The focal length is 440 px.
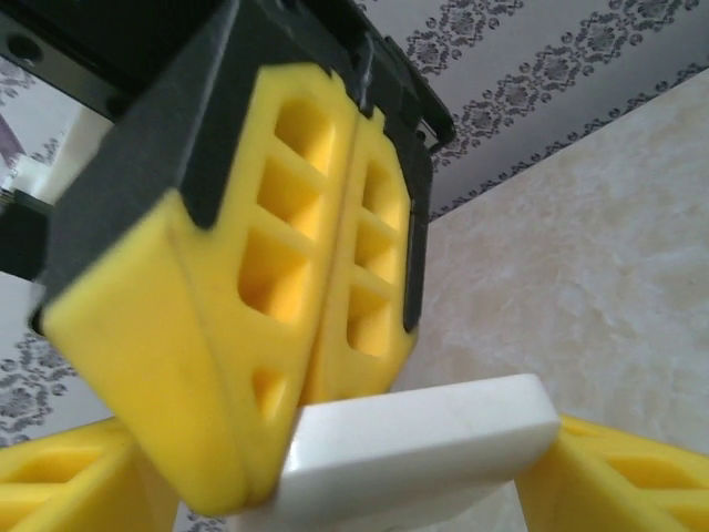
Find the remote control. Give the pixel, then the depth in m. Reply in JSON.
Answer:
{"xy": [421, 438], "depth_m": 0.064}

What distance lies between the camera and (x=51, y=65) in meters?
0.093

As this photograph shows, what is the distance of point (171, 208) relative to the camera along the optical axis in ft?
0.161

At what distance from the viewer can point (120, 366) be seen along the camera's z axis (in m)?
0.056

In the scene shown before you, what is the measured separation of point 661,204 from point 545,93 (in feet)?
0.886

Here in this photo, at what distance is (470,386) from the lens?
0.234 ft

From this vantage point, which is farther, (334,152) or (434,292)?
(434,292)

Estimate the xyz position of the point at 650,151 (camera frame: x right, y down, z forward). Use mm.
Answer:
(335, -131, 475)

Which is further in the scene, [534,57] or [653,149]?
[534,57]

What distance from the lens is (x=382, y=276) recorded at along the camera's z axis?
78 mm

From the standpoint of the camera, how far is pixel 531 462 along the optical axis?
0.076 meters

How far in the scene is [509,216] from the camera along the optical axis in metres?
0.593

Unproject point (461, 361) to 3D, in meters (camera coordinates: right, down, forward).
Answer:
(0.130, 0.105, 0.496)

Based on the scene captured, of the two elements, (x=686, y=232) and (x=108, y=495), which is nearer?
(x=108, y=495)

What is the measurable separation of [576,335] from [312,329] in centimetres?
41.4

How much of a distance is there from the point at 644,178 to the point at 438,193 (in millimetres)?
360

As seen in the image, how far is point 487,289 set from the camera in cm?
53.7
